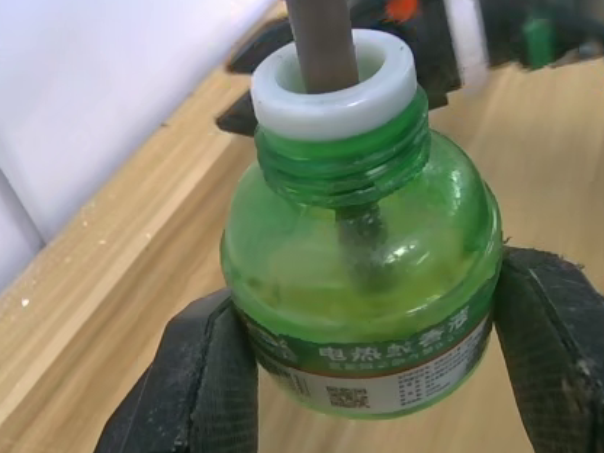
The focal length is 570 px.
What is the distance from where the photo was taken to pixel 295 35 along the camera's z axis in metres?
0.073

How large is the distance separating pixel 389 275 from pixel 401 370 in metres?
0.016

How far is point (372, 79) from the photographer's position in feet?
0.236

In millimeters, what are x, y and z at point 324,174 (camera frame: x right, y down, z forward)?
(3, -6, 73)

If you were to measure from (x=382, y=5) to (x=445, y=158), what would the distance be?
0.164m

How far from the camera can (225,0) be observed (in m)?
0.436

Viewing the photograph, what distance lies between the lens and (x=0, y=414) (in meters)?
0.234

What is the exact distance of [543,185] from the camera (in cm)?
29.0

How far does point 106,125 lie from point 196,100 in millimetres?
62

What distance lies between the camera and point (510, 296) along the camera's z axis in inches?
3.40

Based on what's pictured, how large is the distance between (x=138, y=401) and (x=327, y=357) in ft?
0.086

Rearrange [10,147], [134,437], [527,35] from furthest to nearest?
[10,147] > [527,35] > [134,437]

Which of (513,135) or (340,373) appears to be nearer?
(340,373)

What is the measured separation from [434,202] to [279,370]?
36 mm

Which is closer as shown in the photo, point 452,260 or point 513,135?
point 452,260

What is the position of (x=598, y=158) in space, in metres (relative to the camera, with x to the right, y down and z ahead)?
(0.161, -0.036, 0.301)

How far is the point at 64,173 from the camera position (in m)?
0.347

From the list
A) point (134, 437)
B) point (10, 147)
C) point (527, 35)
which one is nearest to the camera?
point (134, 437)

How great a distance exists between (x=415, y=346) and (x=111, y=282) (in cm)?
22.0

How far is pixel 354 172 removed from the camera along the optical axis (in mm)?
73

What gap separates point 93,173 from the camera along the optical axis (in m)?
0.364

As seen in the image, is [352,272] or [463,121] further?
[463,121]

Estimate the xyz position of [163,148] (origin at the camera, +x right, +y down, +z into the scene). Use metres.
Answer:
(-0.077, -0.043, 0.327)
